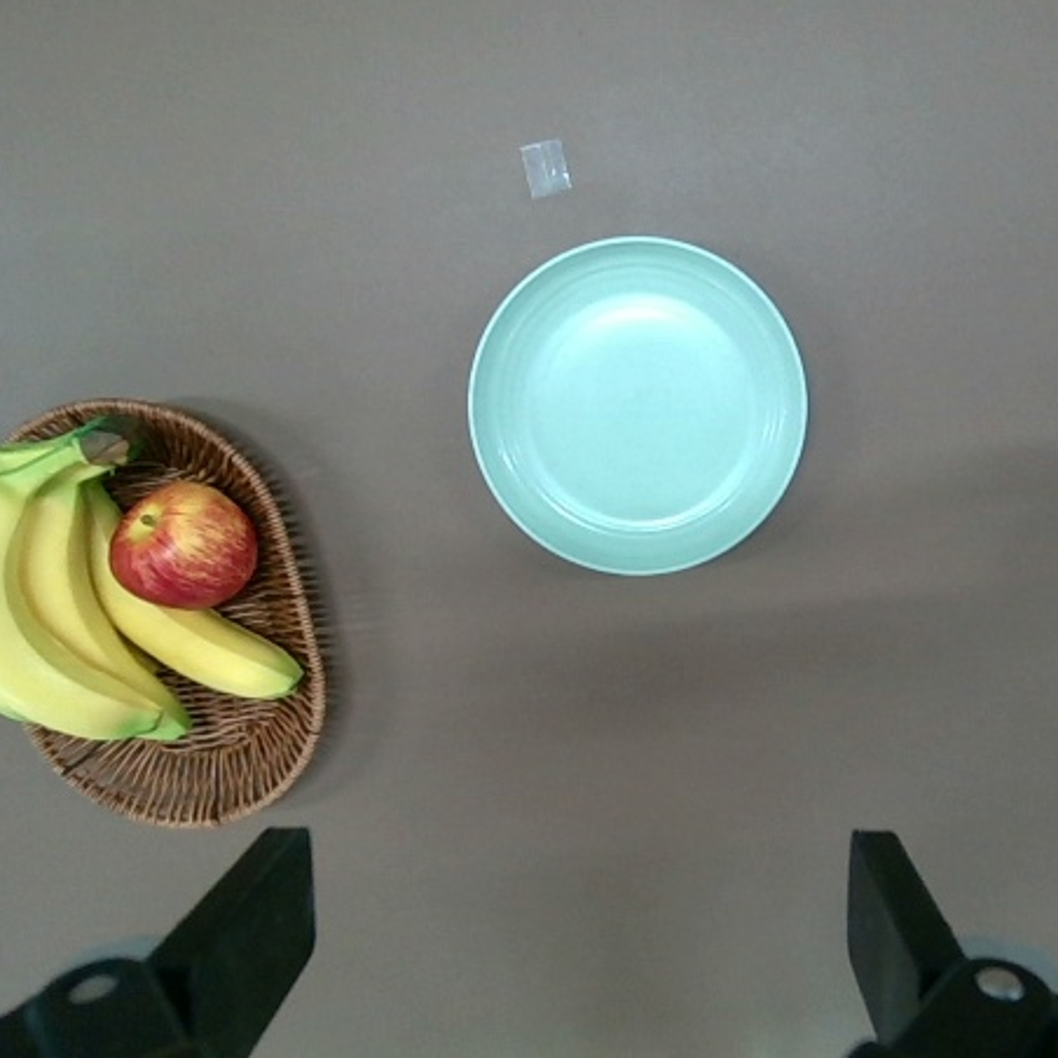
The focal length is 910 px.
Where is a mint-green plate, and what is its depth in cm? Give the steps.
Pixel: (637, 389)
Edges: (469, 406), (806, 406)
Size in the image = 806 - 469 = 337 px
Actual size ~ 19.6 cm
Distance = focal length * actual size / size in the image = 910 * 19.6 / 337 = 52.9 cm
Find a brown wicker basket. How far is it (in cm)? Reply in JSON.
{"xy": [246, 752], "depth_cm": 59.4}
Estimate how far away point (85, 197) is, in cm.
54.4
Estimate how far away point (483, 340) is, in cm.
52.3
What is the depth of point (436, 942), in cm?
62.8
